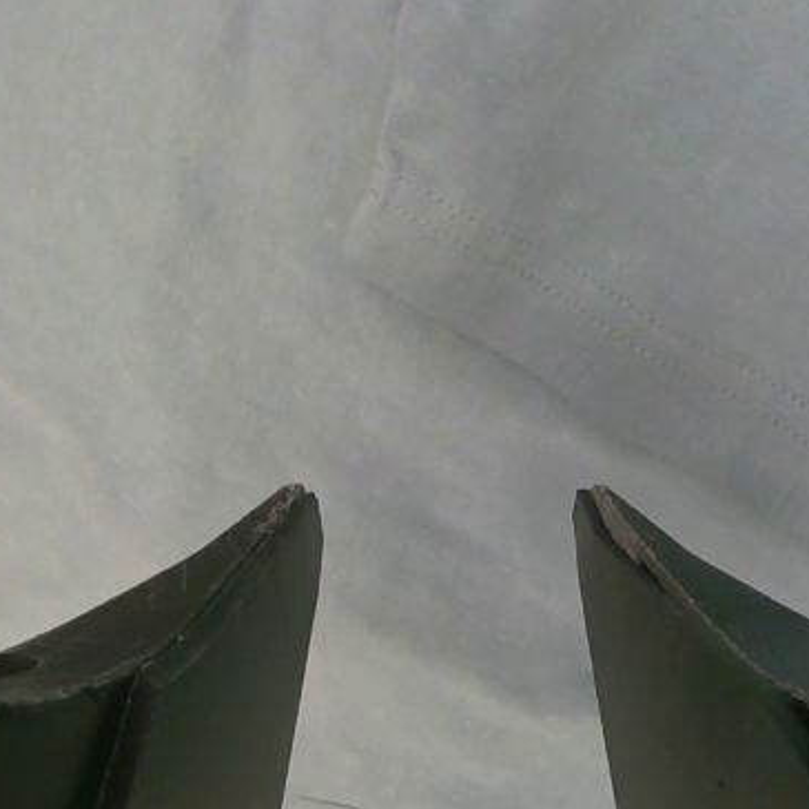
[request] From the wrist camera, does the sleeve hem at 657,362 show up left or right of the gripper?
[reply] right
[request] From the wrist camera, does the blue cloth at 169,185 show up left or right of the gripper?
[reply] left
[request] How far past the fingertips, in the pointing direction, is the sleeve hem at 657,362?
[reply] approx. 4.8 cm
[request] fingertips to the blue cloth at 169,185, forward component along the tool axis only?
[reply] approx. 9.4 cm
